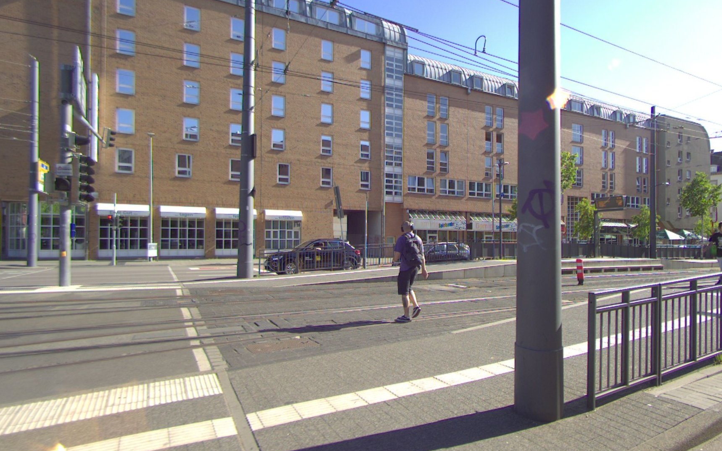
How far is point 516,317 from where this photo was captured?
6897mm

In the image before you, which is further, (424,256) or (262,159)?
(262,159)

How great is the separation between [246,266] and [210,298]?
5.21 m

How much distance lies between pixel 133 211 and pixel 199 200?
452 centimetres

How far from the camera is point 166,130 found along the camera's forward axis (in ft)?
105

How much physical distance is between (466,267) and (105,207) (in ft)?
86.7

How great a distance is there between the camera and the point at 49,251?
95.5 ft

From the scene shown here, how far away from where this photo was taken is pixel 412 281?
7.28 m

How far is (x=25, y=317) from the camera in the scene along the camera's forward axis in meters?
7.41

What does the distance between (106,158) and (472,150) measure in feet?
110

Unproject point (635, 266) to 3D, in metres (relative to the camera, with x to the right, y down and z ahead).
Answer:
(13.53, 1.93, 19.80)

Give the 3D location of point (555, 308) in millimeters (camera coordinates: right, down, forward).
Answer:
(1573, 644, 3268)

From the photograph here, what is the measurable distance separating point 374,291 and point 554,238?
799 cm

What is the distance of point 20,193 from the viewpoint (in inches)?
1115

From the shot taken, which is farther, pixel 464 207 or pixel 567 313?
pixel 464 207

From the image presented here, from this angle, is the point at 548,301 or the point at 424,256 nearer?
the point at 548,301

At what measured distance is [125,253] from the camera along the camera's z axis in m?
30.9

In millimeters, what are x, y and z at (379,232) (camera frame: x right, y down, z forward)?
(1841, 619, 39851)

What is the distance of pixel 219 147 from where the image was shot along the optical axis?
33612 millimetres

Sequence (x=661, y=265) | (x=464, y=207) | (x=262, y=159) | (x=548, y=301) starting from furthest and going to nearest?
(x=464, y=207) → (x=262, y=159) → (x=661, y=265) → (x=548, y=301)

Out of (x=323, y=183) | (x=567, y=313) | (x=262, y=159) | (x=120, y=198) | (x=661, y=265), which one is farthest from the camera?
(x=323, y=183)

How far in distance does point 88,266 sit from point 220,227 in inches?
584

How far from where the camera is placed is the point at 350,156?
38590mm
